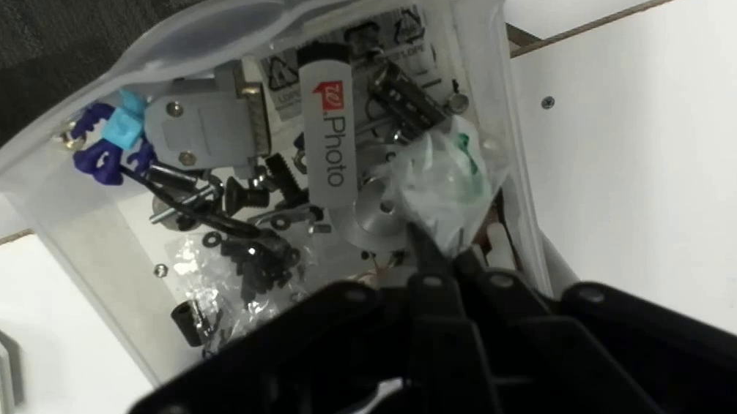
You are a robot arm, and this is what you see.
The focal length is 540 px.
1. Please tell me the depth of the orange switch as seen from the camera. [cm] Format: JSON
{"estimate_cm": null}
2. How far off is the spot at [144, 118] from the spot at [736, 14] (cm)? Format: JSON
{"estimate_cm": 32.0}
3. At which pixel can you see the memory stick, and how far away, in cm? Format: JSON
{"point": [327, 137], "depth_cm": 17.4}
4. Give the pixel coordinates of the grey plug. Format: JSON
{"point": [201, 124]}
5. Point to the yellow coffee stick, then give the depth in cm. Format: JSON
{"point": null, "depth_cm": null}
